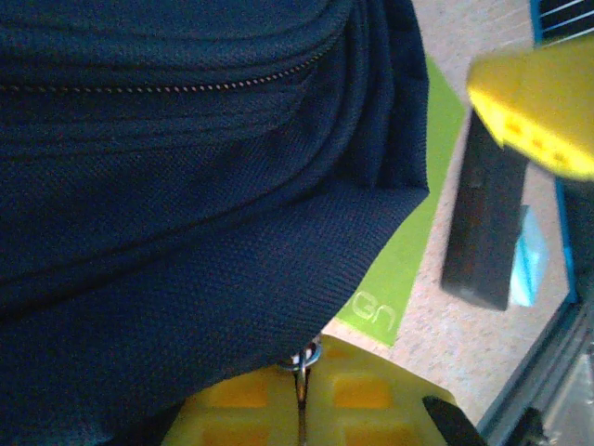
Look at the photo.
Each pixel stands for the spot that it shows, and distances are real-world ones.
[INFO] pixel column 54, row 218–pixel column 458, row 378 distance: 322 millimeters.
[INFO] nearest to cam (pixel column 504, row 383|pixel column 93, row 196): Pixel column 93, row 196.
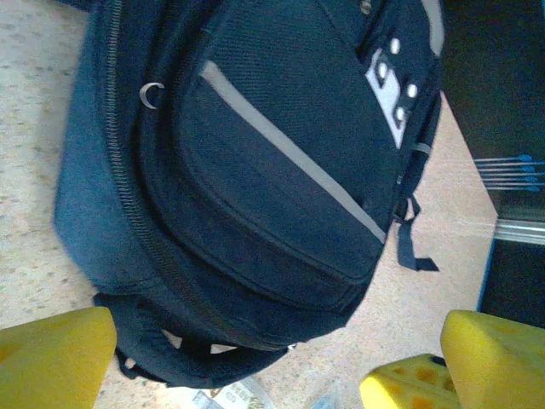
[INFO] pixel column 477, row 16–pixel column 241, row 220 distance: 446 millimeters.
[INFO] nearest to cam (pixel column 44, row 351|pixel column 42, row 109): Pixel column 44, row 351.
